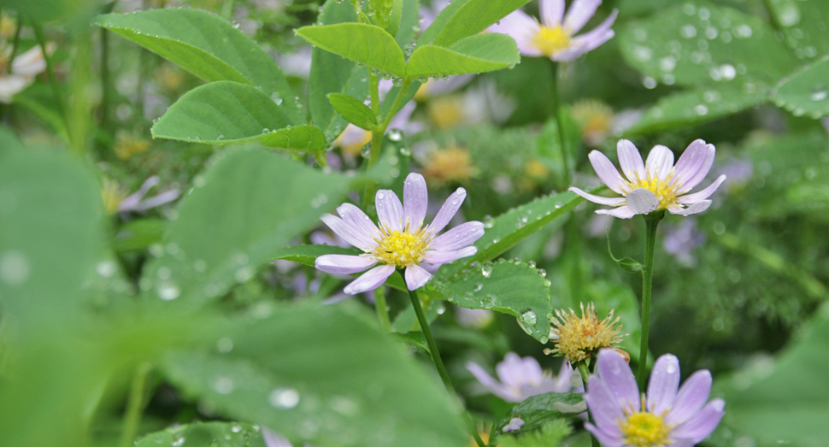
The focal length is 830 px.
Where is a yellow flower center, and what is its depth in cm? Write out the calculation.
Location: (402, 247)
Opposite edges: (372, 251), (430, 241)
Apparent size = √((430 - 372)² + (251 - 241)²) = 59 px
Actual size ≈ 1.1 cm
Distance from the camera = focal length · actual size / apparent size = 830 · 1.1 / 59 = 15.5 cm
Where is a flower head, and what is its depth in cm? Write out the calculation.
Location: (398, 238)
Opposite edges: (316, 260), (480, 222)
Apparent size = √((480 - 316)² + (260 - 222)²) = 168 px
Actual size ≈ 3.2 cm
Distance from the camera = focal length · actual size / apparent size = 830 · 3.2 / 168 = 15.8 cm
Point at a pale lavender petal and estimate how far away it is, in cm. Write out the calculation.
Location: (618, 378)
Opposite edges: (602, 349), (637, 410)
Apparent size = √((637 - 602)² + (410 - 349)²) = 70 px
Actual size ≈ 1.1 cm
Distance from the camera = focal length · actual size / apparent size = 830 · 1.1 / 70 = 13.0 cm
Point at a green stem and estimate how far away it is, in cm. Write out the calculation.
Location: (646, 290)
Opposite edges: (641, 389), (653, 213)
Apparent size = √((653 - 641)² + (389 - 213)²) = 176 px
Actual size ≈ 3.1 cm
Distance from the camera = focal length · actual size / apparent size = 830 · 3.1 / 176 = 14.6 cm
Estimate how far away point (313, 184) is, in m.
0.112
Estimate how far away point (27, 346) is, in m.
0.093
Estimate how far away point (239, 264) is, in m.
0.108
